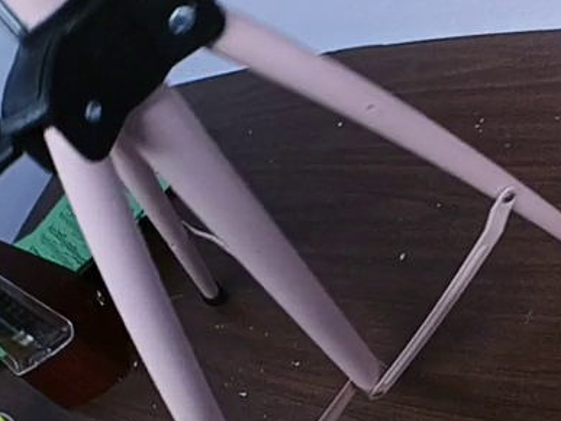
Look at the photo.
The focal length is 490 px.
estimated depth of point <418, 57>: 50.9cm
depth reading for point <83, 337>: 38.6cm
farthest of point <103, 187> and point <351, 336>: Point <351, 336>
